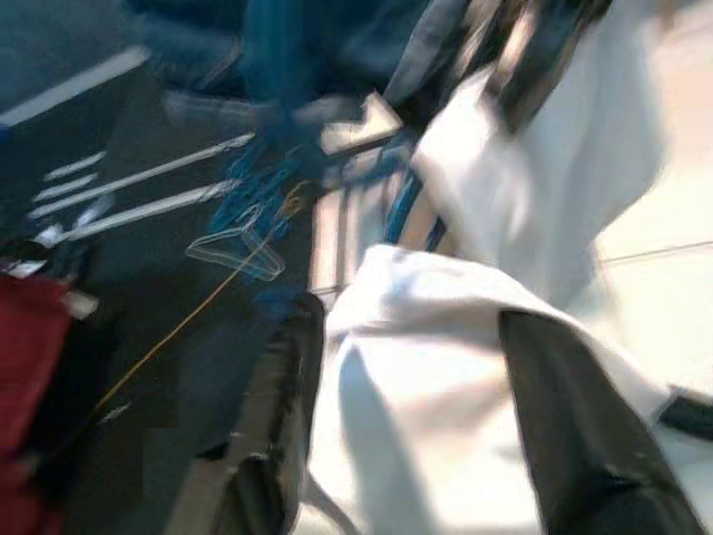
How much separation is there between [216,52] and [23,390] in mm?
938

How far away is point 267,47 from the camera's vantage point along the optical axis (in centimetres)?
45.6

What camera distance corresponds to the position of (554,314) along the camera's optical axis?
0.316ft

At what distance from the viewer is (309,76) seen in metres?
0.50

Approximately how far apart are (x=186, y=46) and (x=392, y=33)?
0.737 feet

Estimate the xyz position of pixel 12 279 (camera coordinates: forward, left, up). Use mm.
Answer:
(1022, 798, -32)

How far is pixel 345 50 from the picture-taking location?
51.1 cm

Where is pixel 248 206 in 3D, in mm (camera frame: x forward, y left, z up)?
(1341, 334, 176)

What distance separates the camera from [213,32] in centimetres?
44.1

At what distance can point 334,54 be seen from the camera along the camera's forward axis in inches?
20.03

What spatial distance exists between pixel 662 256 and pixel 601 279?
0.12 m

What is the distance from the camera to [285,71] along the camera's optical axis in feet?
1.57

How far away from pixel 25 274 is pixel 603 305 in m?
1.28

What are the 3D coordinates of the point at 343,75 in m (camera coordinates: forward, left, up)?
(0.522, 0.020, 0.222)

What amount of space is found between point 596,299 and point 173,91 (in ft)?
2.73

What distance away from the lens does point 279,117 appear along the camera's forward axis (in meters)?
0.49

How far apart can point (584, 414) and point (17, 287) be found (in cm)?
126.5

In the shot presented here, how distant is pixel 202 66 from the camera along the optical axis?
18.12 inches
